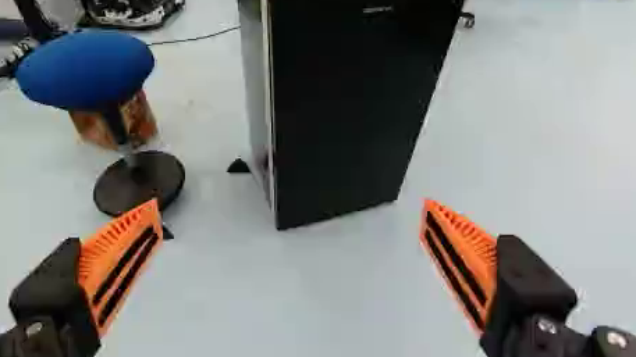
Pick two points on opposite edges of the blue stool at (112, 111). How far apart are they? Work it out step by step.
True span ≈ 57.7 cm
Endpoints: (64, 37), (171, 202)
Apparent span = √((171 − 64)² + (202 − 37)²) = 197 px
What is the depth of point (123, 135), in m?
1.011
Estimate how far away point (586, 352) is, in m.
0.102
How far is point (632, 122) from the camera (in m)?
1.564
